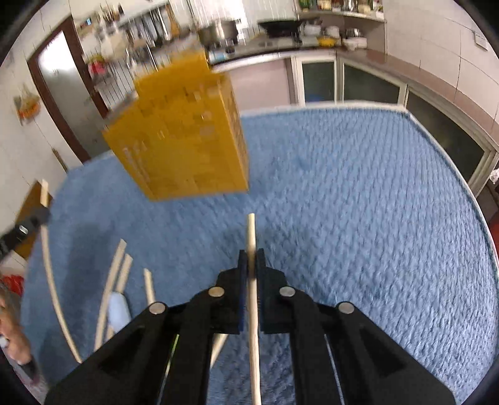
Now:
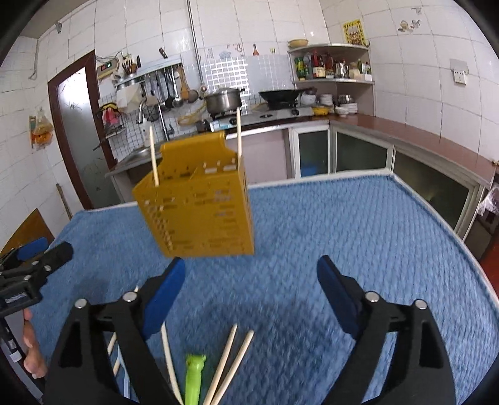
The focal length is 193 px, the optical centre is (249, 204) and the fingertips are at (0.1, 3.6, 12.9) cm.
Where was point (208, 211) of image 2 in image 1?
[190, 143]
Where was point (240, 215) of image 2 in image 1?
[227, 146]
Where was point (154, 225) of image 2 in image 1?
[132, 166]
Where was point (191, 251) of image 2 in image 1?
[177, 191]
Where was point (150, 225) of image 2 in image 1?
[127, 167]
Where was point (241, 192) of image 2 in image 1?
[226, 120]
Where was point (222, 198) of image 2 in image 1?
[205, 129]
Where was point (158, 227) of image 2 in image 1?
[136, 168]
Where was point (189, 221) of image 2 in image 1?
[169, 159]
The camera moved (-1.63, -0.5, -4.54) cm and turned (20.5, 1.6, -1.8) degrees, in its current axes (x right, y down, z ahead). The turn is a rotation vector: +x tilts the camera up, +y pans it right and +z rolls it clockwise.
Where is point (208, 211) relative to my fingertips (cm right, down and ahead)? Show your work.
Match in image 1: (190, 143)
Lens distortion: too large to triangulate
Depth by eye: about 24.2 cm
Right of the camera: about -5.3 cm
Down from the camera: about 0.8 cm
Offset = (right, down, depth) - fingertips = (-5.3, 0.8, 24.2) - (0.1, 3.6, 12.9) = (-5.4, -2.8, 11.3) cm
Between the fingers? no
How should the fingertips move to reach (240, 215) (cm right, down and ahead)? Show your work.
Match in image 1: (227, 146)
Lens distortion: small
Without the rotation = (227, 146) rotated by (-20.5, -1.6, 1.8) degrees = (223, 216)
Disparity in x = 223 - 240 = -17 px
Pixels from centre = 223 - 249 = -26 px
Depth = (focal length * move right - pixels from centre * move ahead) / disparity = (193 * (-1.63) - (-26) * (-4.54)) / (-17) = (-314.59 - 118.04) / (-17) = -432.63 / (-17) = 25.4 cm
Right of the camera = (x - centre x) * depth / focal length = (240 - 249) * 25.4 / 193 = -1.2 cm
Down from the camera = (y - centre y) * depth / focal length = (215 - 204) * 25.4 / 193 = 1.4 cm
Offset = (right, down, depth) - fingertips = (-1.2, 1.4, 25.4) - (0.1, 3.6, 12.9) = (-1.3, -2.2, 12.5) cm
Between the fingers? no
